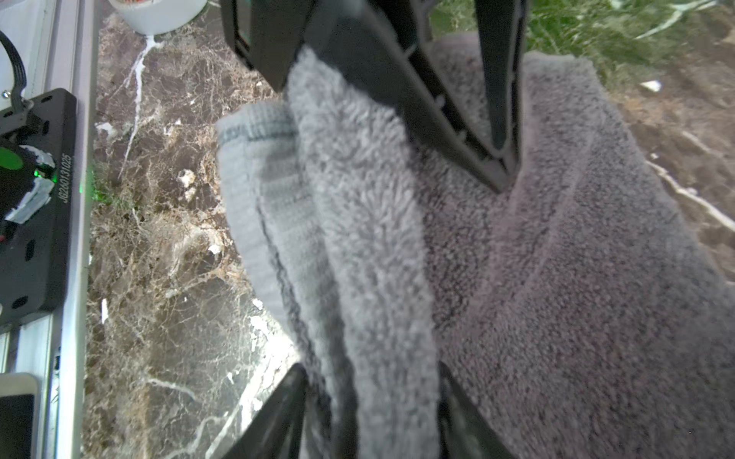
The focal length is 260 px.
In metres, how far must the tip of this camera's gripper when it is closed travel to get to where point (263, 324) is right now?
0.086

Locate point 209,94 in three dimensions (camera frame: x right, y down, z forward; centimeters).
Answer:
(-13.8, -11.1, 22.7)

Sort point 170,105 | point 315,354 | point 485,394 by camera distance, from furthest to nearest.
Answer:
point 170,105 > point 485,394 > point 315,354

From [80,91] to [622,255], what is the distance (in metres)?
0.440

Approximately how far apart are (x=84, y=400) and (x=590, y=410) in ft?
0.878

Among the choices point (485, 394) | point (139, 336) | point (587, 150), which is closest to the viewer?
point (485, 394)

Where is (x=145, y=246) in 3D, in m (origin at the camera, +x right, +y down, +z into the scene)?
(-0.157, 0.011, 0.183)

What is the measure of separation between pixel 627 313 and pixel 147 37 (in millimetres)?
435

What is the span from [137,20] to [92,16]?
0.310ft

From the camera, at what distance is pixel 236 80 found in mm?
229

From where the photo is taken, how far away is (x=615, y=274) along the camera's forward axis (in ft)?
0.403

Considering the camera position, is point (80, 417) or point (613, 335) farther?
point (80, 417)

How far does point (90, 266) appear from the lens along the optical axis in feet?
0.602

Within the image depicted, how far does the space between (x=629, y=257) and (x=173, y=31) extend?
40.6 cm

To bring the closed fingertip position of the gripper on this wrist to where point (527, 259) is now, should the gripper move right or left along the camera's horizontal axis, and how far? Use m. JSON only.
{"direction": "right", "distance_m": 0.081}

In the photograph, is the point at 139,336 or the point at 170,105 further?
the point at 170,105

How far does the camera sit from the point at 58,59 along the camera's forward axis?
270 mm

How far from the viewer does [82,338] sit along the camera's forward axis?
166 millimetres

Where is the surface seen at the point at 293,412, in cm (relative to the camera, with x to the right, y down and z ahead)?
(-2.1, 4.9, 7.4)

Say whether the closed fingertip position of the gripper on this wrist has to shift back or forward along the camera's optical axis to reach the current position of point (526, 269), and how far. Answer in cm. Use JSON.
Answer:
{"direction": "forward", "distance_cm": 3.2}

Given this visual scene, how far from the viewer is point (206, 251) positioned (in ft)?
0.578

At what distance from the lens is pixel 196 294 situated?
0.167m

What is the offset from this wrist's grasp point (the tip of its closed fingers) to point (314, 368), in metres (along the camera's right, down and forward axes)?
(-0.014, -0.011, -0.016)

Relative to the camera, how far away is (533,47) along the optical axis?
0.660 ft

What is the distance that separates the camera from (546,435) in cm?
10.7

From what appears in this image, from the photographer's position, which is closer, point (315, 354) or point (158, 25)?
point (315, 354)

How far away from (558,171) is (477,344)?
0.096 m
